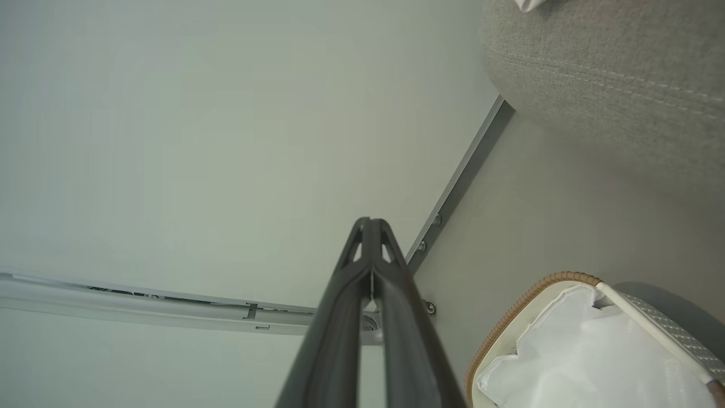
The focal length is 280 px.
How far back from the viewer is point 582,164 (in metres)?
0.486

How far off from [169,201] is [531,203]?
0.798 m

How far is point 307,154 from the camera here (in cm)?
63.1

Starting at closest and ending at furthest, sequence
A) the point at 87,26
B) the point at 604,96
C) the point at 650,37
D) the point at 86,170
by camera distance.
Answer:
the point at 650,37
the point at 604,96
the point at 87,26
the point at 86,170

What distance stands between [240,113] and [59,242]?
1.844ft

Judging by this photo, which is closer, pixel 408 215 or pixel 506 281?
pixel 506 281

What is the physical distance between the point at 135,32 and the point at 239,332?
0.689 metres

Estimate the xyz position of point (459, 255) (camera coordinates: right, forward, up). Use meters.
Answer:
(0.262, 0.744, -0.140)

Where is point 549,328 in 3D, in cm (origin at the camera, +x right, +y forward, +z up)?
(26.8, 38.8, -17.9)

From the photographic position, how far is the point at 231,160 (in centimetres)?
61.0

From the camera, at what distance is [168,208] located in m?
0.640

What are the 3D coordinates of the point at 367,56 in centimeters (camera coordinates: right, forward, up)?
(1.1, 54.1, 29.0)

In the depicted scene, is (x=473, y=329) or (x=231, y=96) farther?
(x=473, y=329)

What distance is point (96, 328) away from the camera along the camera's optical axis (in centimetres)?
59.2

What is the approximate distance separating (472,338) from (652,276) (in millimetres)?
378

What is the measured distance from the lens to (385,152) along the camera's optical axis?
2.150ft

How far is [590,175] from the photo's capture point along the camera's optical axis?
0.469 m

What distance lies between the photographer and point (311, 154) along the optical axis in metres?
0.633

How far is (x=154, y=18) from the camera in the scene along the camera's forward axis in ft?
1.496

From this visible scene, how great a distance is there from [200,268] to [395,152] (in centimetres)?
61.1

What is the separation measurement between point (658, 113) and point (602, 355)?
0.355 m

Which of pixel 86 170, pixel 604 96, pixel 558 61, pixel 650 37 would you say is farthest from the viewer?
pixel 86 170

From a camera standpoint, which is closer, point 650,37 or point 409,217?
point 650,37
